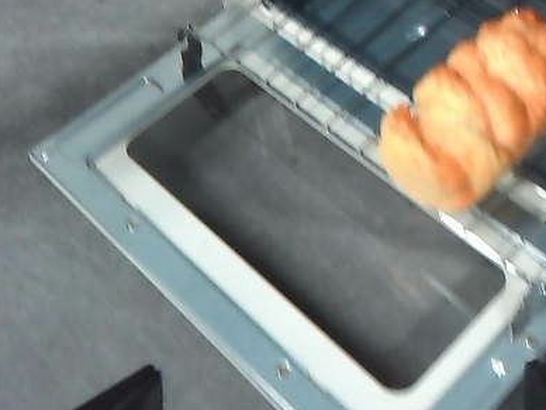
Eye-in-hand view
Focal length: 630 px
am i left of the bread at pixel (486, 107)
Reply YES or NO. YES
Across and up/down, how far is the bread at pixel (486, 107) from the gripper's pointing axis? 6.3 cm to the right, 2.2 cm up
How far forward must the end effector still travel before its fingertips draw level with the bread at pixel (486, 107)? 17.7 cm
